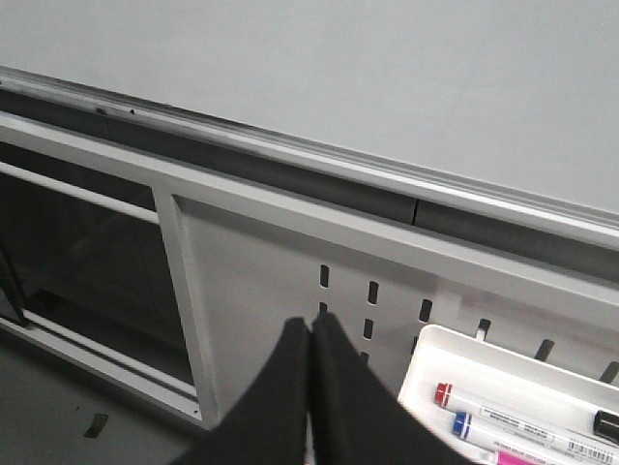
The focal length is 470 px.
Q: Determine the left-right offset of the marker located at (578,446) from the fingertips. Round it.
A: Right by 17 cm.
Q: Check whether the whiteboard located at (495,92) sits less than 9 cm away from the jaw tips. (yes/no)
A: No.
Q: From the tips of the fingers, how far forward along the approach axis is the black cap located at (601,425)? Round it.
A: Roughly 14 cm.
Q: How deep is the marker located at (578,446) relative to the fingertips, in the gripper's pointing direction? Round it.
A: Roughly 13 cm.
